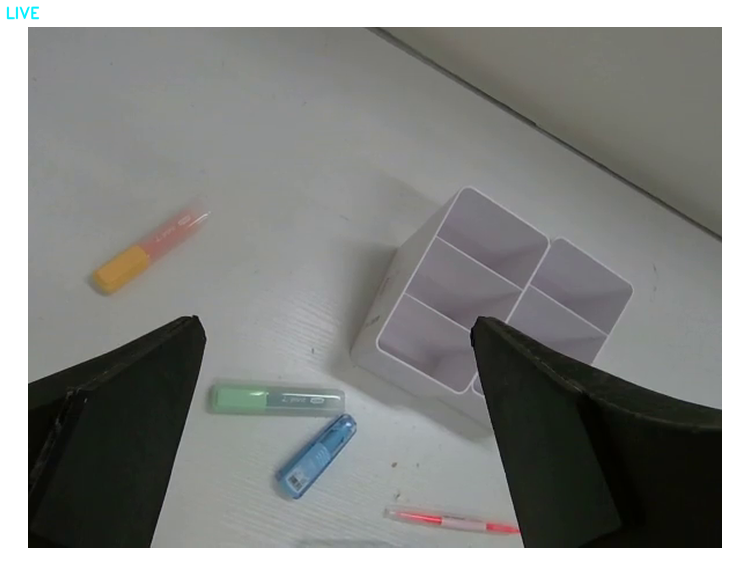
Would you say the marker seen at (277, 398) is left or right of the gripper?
left
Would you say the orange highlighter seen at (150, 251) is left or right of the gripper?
left
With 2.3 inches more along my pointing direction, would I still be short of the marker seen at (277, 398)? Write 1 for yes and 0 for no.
1
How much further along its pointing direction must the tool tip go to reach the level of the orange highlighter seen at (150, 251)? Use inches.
about 7.3 inches
